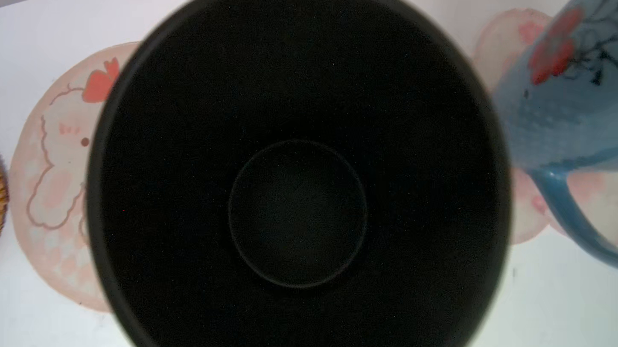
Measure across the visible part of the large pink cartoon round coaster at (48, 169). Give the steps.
True size ≈ 15.0 cm
Opposite edges: (53, 288), (78, 63)
Size in the image = sqrt((78 - 53)^2 + (288 - 63)^2) = 226 px
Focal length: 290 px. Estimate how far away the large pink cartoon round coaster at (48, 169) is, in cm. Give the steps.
Depth = focal length * true size / size in the image = 290 * 15.0 / 226 = 19.2 cm
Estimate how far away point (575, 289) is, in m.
0.17
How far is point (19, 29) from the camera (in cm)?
22.4
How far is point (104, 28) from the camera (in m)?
0.22
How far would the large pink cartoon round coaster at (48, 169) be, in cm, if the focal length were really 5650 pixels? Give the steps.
Depth = focal length * true size / size in the image = 5650 * 15.0 / 226 = 375.0 cm
